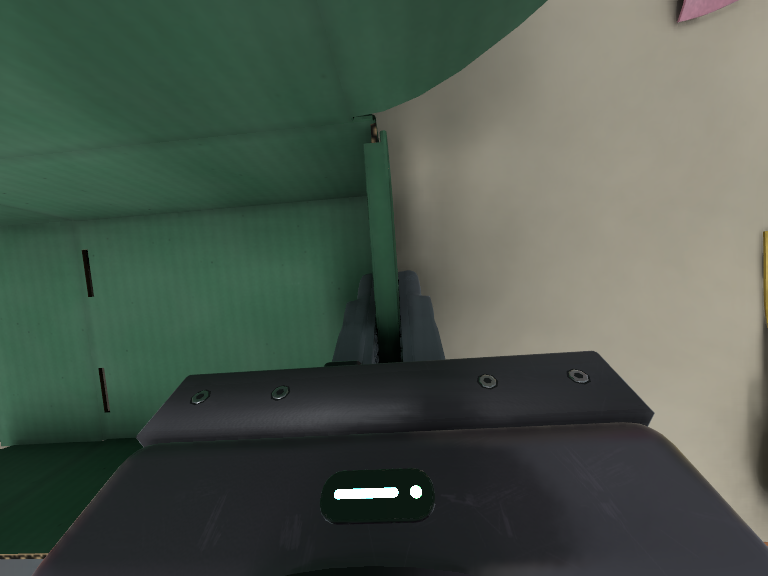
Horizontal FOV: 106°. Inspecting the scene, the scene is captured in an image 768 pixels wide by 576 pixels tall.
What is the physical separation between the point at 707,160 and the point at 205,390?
29.5 centimetres

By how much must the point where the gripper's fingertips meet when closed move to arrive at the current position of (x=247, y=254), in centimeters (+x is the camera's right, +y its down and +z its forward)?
(-9.8, -2.3, 3.5)

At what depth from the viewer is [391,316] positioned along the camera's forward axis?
11.3 centimetres

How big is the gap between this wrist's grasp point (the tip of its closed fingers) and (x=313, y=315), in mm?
66

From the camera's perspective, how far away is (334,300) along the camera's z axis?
0.198 metres

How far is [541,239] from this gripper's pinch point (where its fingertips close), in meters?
0.110

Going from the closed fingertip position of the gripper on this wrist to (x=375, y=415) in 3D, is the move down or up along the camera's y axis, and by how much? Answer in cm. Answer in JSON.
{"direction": "down", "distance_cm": 2.8}

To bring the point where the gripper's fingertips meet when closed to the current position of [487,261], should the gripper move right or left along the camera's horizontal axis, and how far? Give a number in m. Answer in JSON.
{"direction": "right", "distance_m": 0.066}

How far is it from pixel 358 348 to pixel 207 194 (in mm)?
140

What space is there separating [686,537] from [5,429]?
38.2cm

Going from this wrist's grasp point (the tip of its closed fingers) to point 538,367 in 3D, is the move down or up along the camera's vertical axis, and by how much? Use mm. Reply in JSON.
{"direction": "down", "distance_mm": 20}

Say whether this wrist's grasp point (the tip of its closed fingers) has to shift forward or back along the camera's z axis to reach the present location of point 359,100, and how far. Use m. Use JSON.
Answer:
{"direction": "back", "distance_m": 0.066}

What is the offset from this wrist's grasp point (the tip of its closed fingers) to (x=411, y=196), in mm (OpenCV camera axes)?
(15, -62, 31)

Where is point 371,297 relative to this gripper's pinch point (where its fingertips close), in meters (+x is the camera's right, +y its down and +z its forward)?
(-0.009, 0.005, -0.028)

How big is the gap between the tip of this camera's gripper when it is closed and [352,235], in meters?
0.053

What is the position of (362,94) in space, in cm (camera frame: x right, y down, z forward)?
(-0.7, -6.4, 9.5)

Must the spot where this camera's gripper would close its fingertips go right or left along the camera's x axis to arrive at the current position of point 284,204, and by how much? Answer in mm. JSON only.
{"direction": "left", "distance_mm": 71}

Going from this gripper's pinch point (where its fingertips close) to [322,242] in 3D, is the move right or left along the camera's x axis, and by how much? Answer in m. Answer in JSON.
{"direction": "left", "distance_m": 0.045}

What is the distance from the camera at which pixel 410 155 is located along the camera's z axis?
0.193 meters

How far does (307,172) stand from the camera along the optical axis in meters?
0.150
